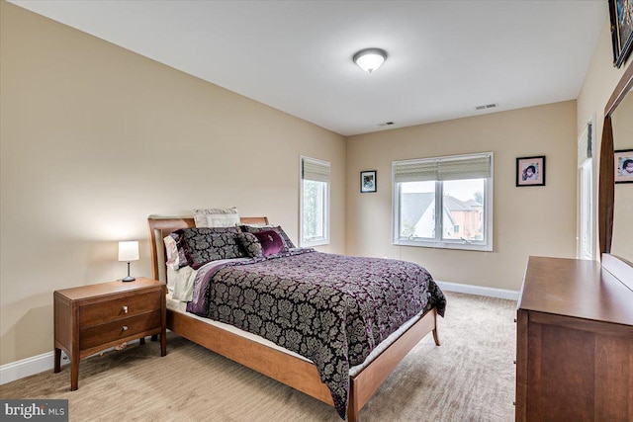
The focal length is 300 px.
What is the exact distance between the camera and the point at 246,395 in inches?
83.4

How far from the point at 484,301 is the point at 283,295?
348 cm

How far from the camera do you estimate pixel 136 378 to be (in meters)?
2.32

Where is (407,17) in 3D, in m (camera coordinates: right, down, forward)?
(0.70, -1.48, 2.32)

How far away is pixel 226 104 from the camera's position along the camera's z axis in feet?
12.5

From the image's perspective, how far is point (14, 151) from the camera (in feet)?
7.45

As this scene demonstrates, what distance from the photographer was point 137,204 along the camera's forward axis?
2.98 meters

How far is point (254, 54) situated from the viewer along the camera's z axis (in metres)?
2.91

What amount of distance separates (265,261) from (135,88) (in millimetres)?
2098

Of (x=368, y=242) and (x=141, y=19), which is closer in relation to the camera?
(x=141, y=19)

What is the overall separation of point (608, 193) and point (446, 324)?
82.8 inches

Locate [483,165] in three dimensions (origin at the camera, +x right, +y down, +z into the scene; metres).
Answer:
(2.52, -0.69, 4.61)

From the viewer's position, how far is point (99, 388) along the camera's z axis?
218 centimetres

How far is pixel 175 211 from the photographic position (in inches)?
129

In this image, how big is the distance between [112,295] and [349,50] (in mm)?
2861

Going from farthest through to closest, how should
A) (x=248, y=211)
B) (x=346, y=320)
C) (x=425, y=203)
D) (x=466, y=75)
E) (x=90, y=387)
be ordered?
(x=425, y=203) → (x=248, y=211) → (x=466, y=75) → (x=90, y=387) → (x=346, y=320)

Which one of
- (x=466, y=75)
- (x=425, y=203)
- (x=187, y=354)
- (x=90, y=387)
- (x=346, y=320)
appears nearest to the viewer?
(x=346, y=320)

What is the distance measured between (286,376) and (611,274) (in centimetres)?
201

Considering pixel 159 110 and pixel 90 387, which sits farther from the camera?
pixel 159 110

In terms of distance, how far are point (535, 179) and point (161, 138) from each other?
188 inches

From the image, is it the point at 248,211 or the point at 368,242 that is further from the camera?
the point at 368,242

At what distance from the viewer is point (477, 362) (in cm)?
260

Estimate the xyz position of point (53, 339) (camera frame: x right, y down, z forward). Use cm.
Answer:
(-213, 104, 247)
